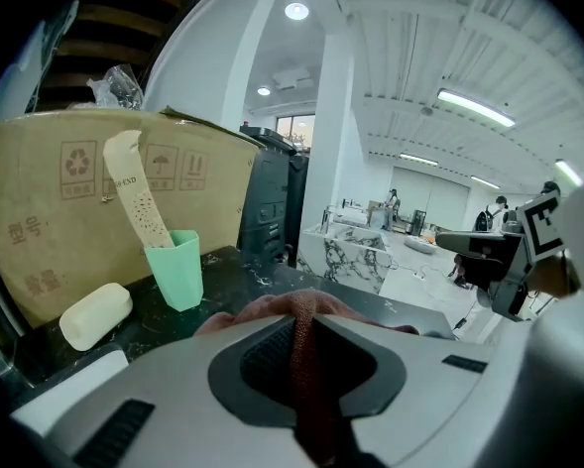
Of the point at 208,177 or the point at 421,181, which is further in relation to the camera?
the point at 421,181

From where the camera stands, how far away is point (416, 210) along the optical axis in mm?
4599

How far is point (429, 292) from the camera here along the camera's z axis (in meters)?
1.52

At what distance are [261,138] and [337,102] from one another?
30.29 inches

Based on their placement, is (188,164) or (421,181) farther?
(421,181)

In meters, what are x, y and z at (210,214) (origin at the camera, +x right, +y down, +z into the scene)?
(-0.175, -0.042, 0.305)

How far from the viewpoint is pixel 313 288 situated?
0.25 metres

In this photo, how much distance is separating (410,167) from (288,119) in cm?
531.3

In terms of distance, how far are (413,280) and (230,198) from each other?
262.6 centimetres

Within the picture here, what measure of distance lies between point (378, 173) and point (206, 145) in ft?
21.41

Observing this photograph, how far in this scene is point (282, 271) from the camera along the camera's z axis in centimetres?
29.1

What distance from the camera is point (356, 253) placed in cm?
65.4

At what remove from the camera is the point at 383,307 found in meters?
0.20

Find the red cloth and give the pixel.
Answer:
(301, 316)

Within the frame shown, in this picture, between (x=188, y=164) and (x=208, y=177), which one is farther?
(x=208, y=177)

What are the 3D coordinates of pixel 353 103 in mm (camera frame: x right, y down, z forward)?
(1045, -2337, 2074)

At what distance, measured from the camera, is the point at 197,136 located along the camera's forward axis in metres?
0.21

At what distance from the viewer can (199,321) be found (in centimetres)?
15.4
